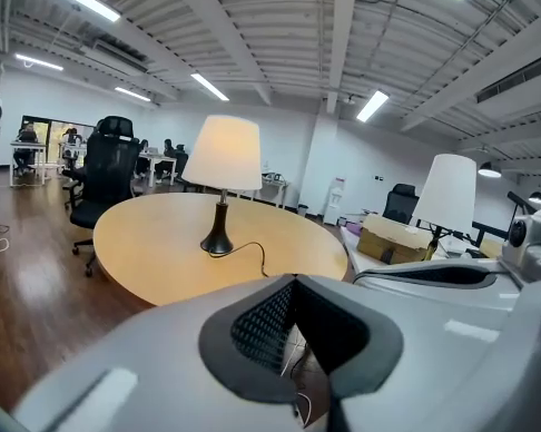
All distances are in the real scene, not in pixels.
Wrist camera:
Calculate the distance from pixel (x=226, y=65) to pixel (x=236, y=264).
418cm
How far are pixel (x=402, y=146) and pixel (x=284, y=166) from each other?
321cm
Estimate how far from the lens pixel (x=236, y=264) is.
45cm
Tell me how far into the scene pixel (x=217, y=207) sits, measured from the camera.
47cm
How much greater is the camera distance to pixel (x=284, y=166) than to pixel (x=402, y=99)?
200cm
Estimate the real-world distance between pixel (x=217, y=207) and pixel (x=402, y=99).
406cm
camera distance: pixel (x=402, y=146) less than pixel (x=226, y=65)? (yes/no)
no
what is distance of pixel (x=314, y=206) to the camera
417cm
